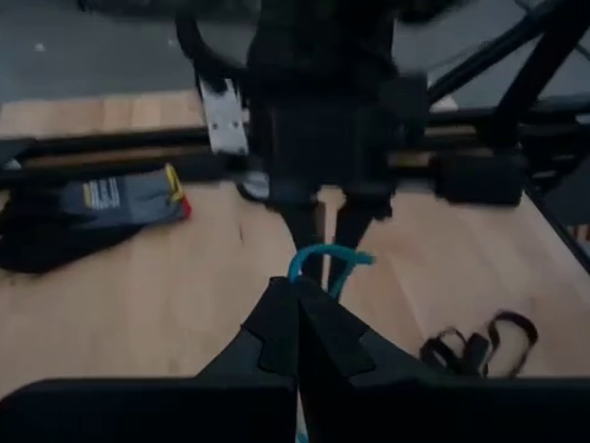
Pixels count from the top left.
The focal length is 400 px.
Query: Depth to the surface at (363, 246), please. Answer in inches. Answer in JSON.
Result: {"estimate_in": 19.7}
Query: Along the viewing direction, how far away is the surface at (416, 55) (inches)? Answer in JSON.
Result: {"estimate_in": 92.2}
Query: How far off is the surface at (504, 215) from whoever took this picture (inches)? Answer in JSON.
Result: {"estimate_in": 22.3}
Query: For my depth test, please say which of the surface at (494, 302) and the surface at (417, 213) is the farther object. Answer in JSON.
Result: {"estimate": "surface at (417, 213)"}
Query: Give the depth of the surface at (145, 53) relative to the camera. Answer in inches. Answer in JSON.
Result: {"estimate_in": 78.7}
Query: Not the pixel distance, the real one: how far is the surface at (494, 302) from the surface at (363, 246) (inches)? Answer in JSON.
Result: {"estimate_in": 6.3}
